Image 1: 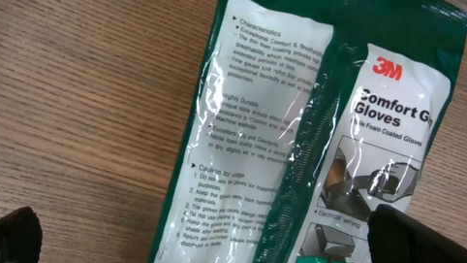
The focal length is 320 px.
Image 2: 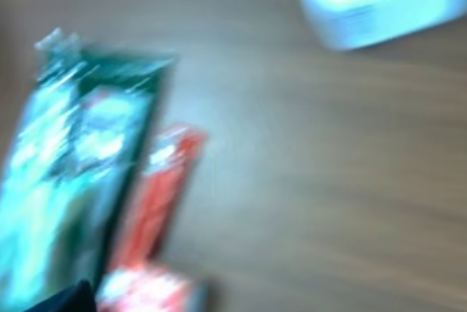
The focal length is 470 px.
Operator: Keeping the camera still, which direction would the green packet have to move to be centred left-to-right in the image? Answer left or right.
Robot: right
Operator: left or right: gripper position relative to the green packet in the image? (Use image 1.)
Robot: left
